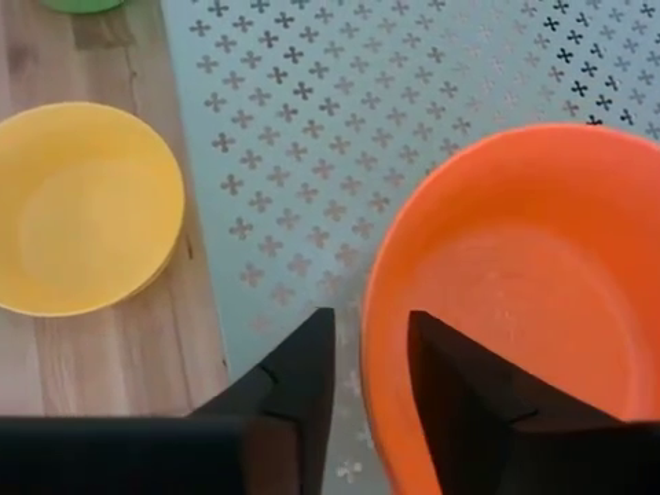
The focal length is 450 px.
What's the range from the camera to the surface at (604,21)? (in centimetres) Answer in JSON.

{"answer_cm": 19.3}

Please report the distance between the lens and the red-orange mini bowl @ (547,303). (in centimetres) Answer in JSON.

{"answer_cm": 14.2}

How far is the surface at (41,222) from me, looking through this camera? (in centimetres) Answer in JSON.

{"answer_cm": 27.2}

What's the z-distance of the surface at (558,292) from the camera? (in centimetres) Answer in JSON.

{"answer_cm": 14.3}

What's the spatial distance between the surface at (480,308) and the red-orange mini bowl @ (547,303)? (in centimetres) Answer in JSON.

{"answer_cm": 2.3}

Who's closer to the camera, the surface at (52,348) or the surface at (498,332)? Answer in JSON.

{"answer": "surface at (498,332)"}

